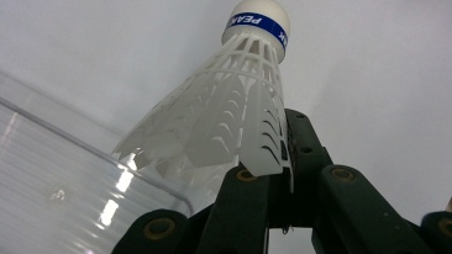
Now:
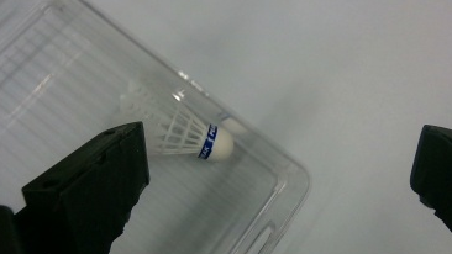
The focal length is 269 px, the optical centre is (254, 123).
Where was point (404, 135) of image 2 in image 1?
[321, 123]
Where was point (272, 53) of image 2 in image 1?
[187, 71]
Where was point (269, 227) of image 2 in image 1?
hidden
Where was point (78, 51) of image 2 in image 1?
[20, 107]
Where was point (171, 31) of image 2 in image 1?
[93, 70]
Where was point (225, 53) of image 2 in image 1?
[145, 81]
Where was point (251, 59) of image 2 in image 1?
[169, 82]
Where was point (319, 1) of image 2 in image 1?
[224, 7]
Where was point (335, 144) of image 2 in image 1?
hidden
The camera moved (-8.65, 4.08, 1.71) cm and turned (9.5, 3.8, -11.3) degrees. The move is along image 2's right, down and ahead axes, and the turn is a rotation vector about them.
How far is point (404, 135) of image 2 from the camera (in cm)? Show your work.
Match in image 1: (321, 123)
Lens distortion: small
Without the rotation = (321, 123) rotated by (-9.5, -3.8, 11.3) degrees = (298, 179)
Shift in x = 298 - 404 = -106 px
Pixels from centre = 298 - 254 = 44 px
Depth = (focal length · move right - pixels from centre · move ahead) / shift = (269 · (-8.65) - 44 · 1.71) / (-106) = (-2326.85 - 75.24) / (-106) = -2402.09 / (-106) = 22.7 cm
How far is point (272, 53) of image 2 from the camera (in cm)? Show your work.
Match in image 1: (187, 71)
Lens distortion: small
Without the rotation = (187, 71) rotated by (-9.5, -3.8, 11.3) degrees = (177, 102)
Shift in x = 177 - 272 = -95 px
Pixels from centre = 177 - 254 = -77 px
Depth = (focal length · move right - pixels from centre · move ahead) / shift = (269 · (-8.65) - (-77) · 1.71) / (-95) = (-2326.85 - (-131.67)) / (-95) = -2195.18 / (-95) = 23.1 cm
